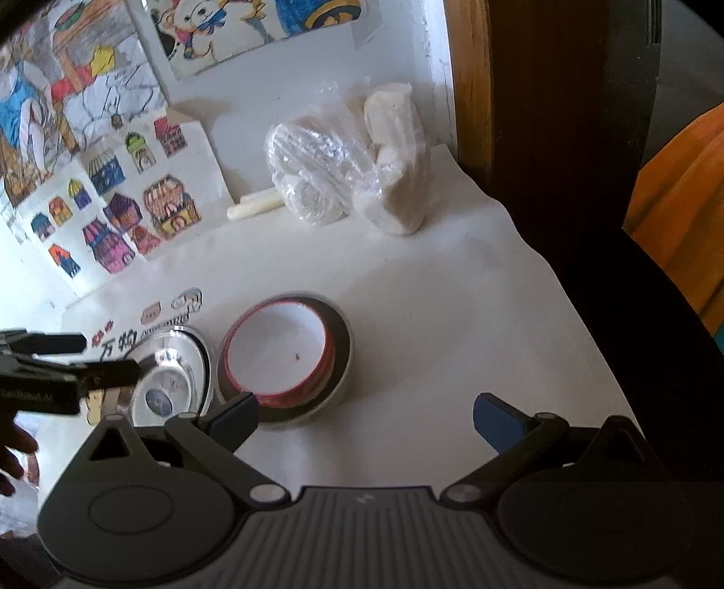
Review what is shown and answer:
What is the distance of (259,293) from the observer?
387 mm

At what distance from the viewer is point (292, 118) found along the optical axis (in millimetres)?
338

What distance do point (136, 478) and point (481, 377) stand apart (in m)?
0.270

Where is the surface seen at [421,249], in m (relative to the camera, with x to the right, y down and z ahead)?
(0.064, -0.070, 0.374)

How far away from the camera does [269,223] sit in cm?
46.5

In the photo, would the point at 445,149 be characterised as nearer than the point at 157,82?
No

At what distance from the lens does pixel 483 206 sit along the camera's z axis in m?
0.389

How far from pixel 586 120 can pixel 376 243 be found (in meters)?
0.386

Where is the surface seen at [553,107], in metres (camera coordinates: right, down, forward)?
(0.258, -0.280, 0.339)

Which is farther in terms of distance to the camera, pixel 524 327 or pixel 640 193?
pixel 640 193

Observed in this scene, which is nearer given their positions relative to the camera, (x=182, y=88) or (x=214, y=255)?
(x=182, y=88)

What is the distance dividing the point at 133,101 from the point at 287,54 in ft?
0.721

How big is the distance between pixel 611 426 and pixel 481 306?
0.828 feet

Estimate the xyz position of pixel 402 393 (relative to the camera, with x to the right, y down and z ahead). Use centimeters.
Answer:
(3.2, 7.0, 28.1)

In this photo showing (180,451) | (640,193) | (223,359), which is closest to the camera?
(180,451)

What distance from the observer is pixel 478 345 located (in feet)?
0.958

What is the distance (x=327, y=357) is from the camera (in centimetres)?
25.1

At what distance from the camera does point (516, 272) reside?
327 millimetres

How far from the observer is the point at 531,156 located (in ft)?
1.293

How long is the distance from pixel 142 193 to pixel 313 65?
1.034 ft

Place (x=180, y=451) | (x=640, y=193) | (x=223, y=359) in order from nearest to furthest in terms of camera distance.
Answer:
1. (x=180, y=451)
2. (x=223, y=359)
3. (x=640, y=193)

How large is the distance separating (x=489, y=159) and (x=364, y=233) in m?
0.201

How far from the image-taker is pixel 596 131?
37.1cm
